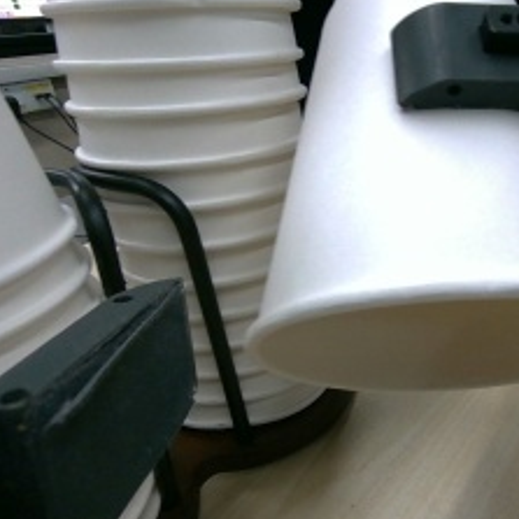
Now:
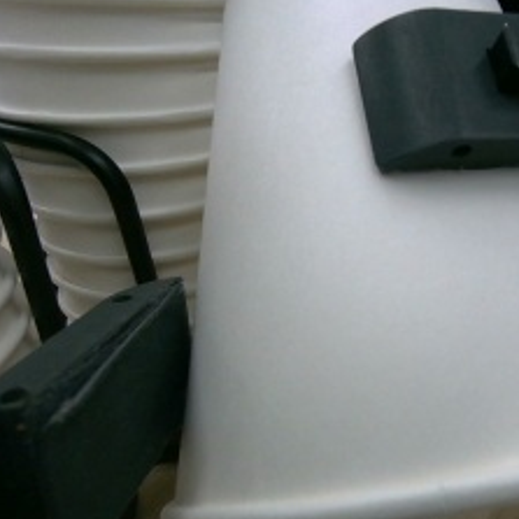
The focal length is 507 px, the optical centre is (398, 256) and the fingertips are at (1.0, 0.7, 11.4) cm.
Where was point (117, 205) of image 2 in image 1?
[184, 238]
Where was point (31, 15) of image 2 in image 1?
[119, 82]
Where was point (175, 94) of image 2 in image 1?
[233, 140]
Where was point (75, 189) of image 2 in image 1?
[151, 225]
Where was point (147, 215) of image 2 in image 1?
[210, 245]
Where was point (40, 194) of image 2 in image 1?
[123, 230]
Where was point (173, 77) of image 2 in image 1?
[231, 127]
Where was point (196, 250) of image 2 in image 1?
[262, 269]
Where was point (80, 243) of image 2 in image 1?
[154, 271]
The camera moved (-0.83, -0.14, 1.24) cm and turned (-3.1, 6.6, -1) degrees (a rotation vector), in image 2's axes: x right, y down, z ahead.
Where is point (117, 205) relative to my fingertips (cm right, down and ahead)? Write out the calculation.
In image 1: (184, 238)
Lens distortion: small
With the camera's turn undone = (184, 238) rotated by (3.1, -6.6, 1) degrees = (111, 204)
Shift in x = 111 − 117 = -6 px, too small to triangulate
Estimated depth ≈ 14.4 cm
Right of the camera = (x − centre x) × depth / focal length = (117 − 398) × 14.4 / 507 = -8.0 cm
Down from the camera = (y − centre y) × depth / focal length = (205 − 256) × 14.4 / 507 = -1.4 cm
From the fingertips = (right, down, depth) − fingertips = (-8.0, -1.4, 14.4) − (1.0, 0.7, 11.4) = (-9.0, -2.1, 3.0) cm
Between the fingers? no
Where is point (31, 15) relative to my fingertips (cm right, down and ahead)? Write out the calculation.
In image 1: (119, 82)
Lens distortion: small, but the point shifts too little to triangulate reliably
Estimated depth ≈ 12.8 cm
Right of the camera ≈ -9.4 cm
Down from the camera ≈ -6.2 cm
From the fingertips = (right, down, depth) − fingertips = (-9.4, -6.2, 12.8) − (1.0, 0.7, 11.4) = (-10.4, -6.9, 1.4) cm
Between the fingers? no
